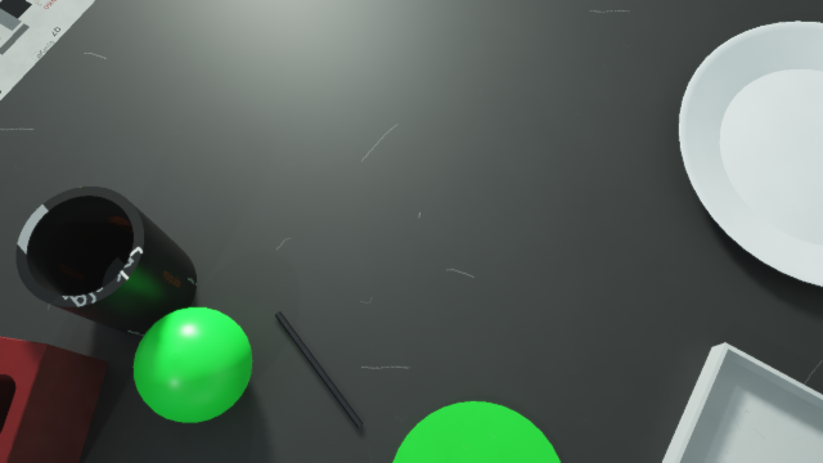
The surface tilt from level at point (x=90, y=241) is 89°.
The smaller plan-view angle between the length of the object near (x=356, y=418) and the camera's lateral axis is 51°.
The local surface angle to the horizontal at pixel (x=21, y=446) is 90°.
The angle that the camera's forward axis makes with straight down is 19°.
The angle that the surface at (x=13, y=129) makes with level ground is 0°.
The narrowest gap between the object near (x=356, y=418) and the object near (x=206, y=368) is 2.4 cm.
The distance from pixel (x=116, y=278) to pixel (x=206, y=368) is 5.8 cm.
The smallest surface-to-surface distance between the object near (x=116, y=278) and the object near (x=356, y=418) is 4.8 cm.
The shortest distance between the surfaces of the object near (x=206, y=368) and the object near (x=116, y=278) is 0.6 cm.
